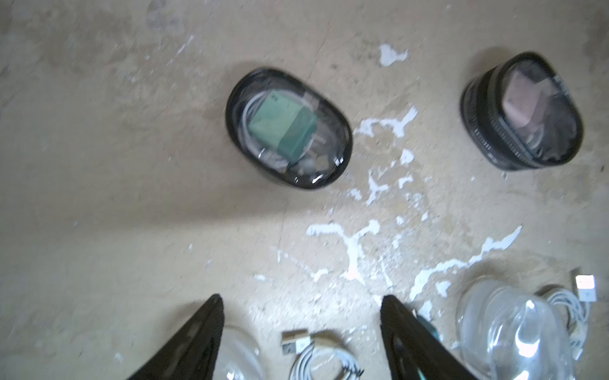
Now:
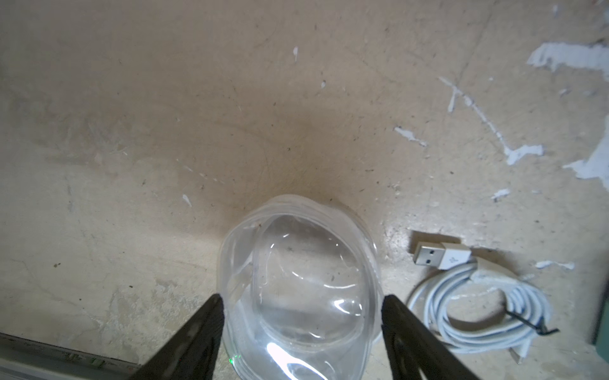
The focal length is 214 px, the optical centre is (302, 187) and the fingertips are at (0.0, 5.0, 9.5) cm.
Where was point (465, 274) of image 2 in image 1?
[309, 353]
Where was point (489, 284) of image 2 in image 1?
[325, 354]
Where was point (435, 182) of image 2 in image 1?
[282, 300]
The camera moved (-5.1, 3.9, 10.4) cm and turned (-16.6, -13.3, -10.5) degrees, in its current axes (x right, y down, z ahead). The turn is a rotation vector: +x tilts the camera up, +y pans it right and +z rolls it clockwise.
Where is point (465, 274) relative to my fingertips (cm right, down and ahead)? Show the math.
Same point in image 1: (309, 353)
Lens distortion: small
Without the rotation = (309, 353) rotated by (16.6, 13.3, 10.5) degrees = (333, 275)
Disparity in x = 333 - 465 = -132 px
Pixels from centre = 333 - 302 = 31 px
Depth = (focal length * move right - pixels from centre * move ahead) / disparity = (214 * (-5.1) - 31 * 10.4) / (-132) = (-1091.4 - 322.4) / (-132) = -1413.8 / (-132) = 10.7 cm
Right of the camera: about 8.2 cm
Down from the camera: about 4.1 cm
Offset = (right, down, depth) - fingertips = (8.2, 4.1, 10.7) - (0.0, 5.0, 9.5) = (8.2, -0.9, 1.2) cm
Between the fingers? no
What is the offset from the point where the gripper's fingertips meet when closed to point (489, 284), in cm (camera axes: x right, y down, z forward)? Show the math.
Same point in image 1: (325, 354)
Lens distortion: small
Without the rotation = (325, 354) rotated by (16.6, 13.3, 10.5) degrees = (347, 280)
Disparity in x = 347 - 489 = -142 px
Pixels from centre = 347 - 302 = 45 px
Depth = (focal length * move right - pixels from centre * move ahead) / disparity = (214 * (-5.1) - 45 * 10.4) / (-142) = (-1091.4 - 468) / (-142) = -1559.4 / (-142) = 11.0 cm
Right of the camera: about 9.7 cm
Down from the camera: about 4.7 cm
Offset = (right, down, depth) - fingertips = (9.7, 4.7, 11.0) - (0.0, 5.0, 9.5) = (9.7, -0.3, 1.5) cm
Between the fingers? no
